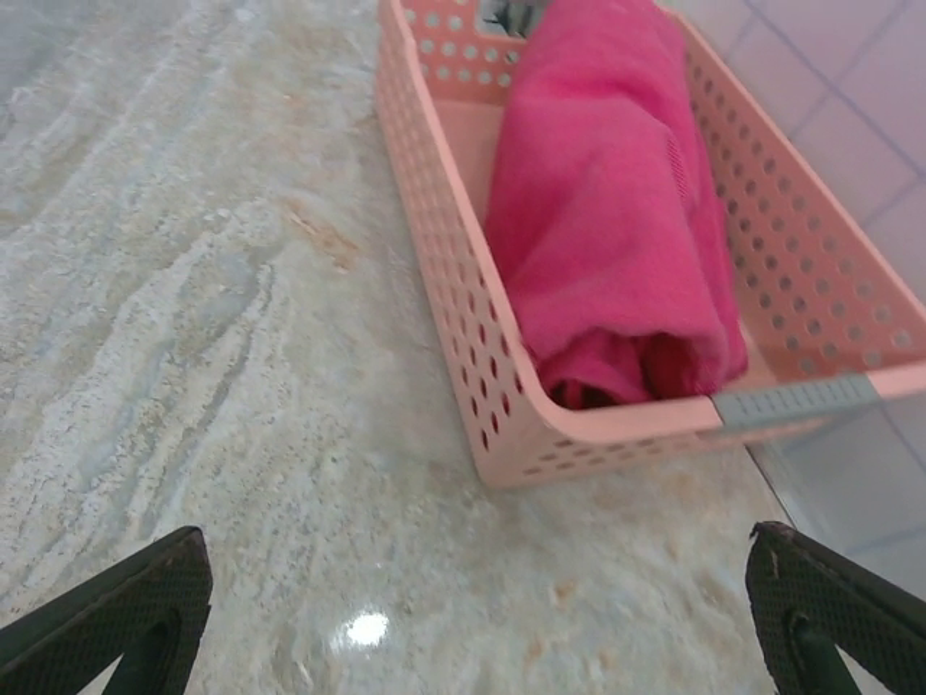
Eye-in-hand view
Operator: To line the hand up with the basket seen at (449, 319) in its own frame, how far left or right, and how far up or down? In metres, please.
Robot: 0.011 left and 0.023 down
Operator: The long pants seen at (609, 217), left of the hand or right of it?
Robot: right
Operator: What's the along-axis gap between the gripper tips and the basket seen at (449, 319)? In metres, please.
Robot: 0.158
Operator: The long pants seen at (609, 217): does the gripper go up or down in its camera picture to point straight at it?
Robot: up
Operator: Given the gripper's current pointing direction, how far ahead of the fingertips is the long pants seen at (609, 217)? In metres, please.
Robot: 0.116
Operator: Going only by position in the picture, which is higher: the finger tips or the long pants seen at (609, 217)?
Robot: the long pants seen at (609, 217)
